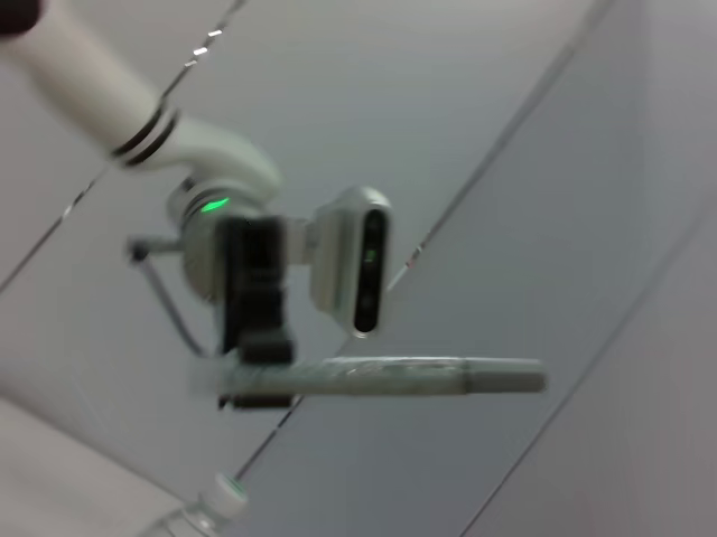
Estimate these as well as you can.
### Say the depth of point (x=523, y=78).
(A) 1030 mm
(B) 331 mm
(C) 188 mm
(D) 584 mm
A

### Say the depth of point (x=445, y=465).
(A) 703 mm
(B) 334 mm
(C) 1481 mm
A

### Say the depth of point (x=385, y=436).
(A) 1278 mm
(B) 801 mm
B

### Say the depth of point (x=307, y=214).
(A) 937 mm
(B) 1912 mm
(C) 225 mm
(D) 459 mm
A

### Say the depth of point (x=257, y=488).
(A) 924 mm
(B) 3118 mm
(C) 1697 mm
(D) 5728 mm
A

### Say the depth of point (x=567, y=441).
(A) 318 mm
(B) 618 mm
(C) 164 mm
B

